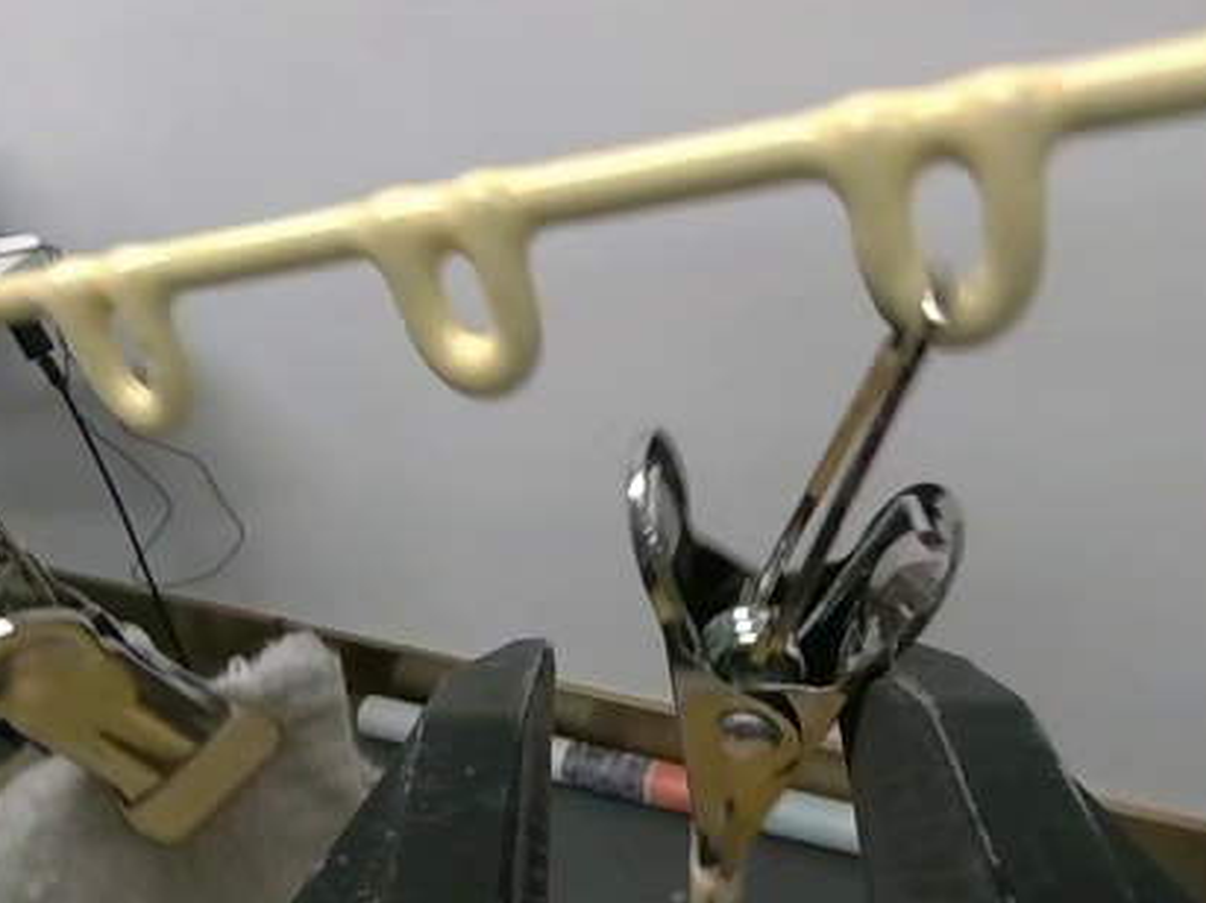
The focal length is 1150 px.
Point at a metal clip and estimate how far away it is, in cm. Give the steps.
Pixel: (764, 649)
Edge pixels: (671, 659), (929, 621)
Size in pixels = √((929 - 671)² + (659 - 621)²) = 261 px
Real size ≈ 2.4 cm
Distance = focal length × real size / size in pixels = 1150 × 2.4 / 261 = 10.6 cm
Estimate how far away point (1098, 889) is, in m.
0.066
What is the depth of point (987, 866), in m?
0.069
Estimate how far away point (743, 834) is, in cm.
12.0
